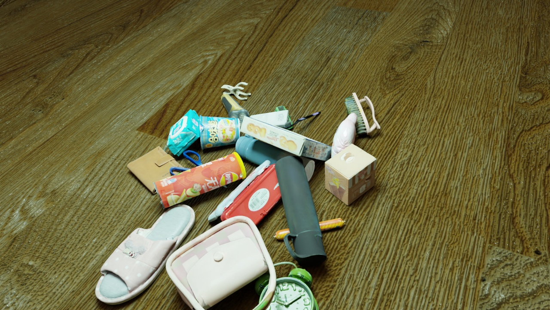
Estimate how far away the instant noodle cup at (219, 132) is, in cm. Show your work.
Edge pixels: (200, 131), (239, 131)
Real size parallel to the image plane ≈ 11.2 cm
Size in pixels = 239 - 200 = 39 px
Focal length ≈ 390 px
Distance = focal length × real size / size in pixels = 390 × 11.2 / 39 = 112.0 cm
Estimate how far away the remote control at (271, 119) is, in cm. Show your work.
Edge pixels: (249, 116), (288, 111)
Real size parallel to the image plane ≈ 11.3 cm
Size in pixels = √((288 - 249)² + (116 - 111)²) = 39 px
Distance = focal length × real size / size in pixels = 390 × 11.3 / 39 = 113.0 cm
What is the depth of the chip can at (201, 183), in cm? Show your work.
Edge pixels: (159, 196), (243, 163)
Real size parallel to the image plane ≈ 22.3 cm
Size in pixels = √((243 - 159)² + (196 - 163)²) = 90 px
Distance = focal length × real size / size in pixels = 390 × 22.3 / 90 = 96.6 cm
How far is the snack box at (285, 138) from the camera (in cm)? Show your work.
Edge pixels: (242, 123), (330, 157)
Real size parallel to the image plane ≈ 23.9 cm
Size in pixels = √((330 - 242)² + (157 - 123)²) = 94 px
Distance = focal length × real size / size in pixels = 390 × 23.9 / 94 = 99.2 cm
